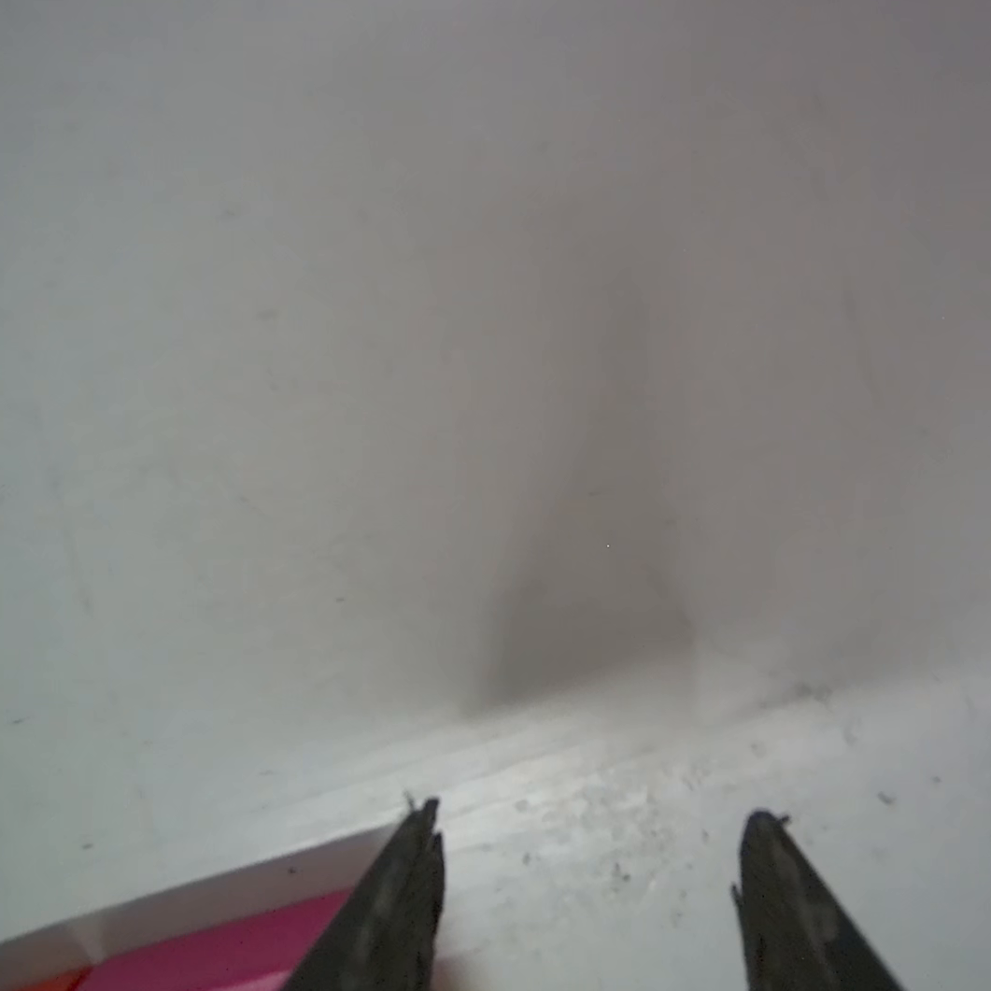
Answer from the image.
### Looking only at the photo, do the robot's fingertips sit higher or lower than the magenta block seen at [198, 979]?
In the photo, the robot's fingertips appear higher than the magenta block seen at [198, 979].

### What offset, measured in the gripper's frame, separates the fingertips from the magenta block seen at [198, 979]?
The magenta block seen at [198, 979] is 0.064 m left, 0.030 m down and 0.002 m back.

